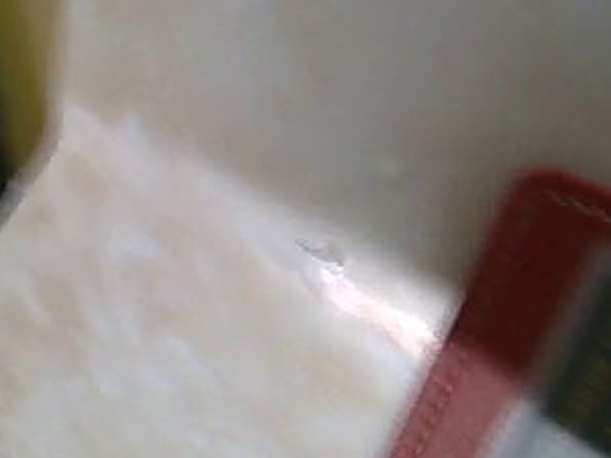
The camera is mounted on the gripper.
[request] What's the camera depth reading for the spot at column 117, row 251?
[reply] Roughly 6.1 inches.
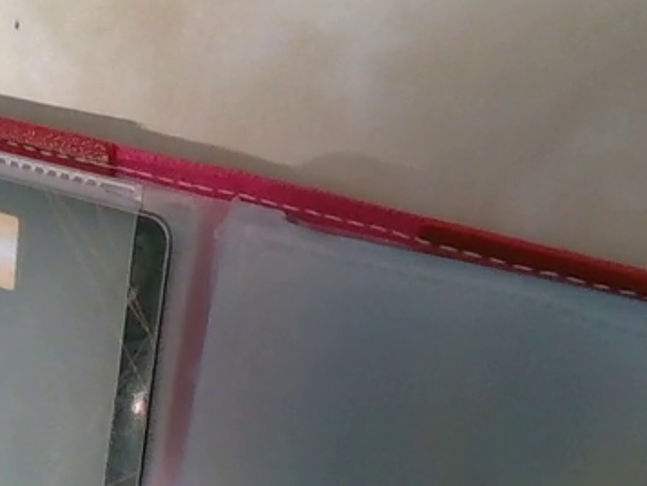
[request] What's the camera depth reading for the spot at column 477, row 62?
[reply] Roughly 3.4 inches.
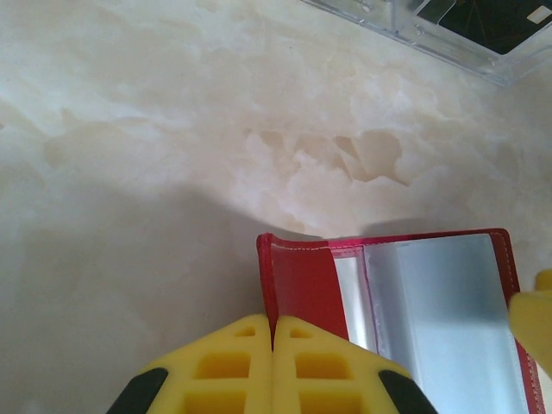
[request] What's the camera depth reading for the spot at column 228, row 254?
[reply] Roughly 4.9 inches.
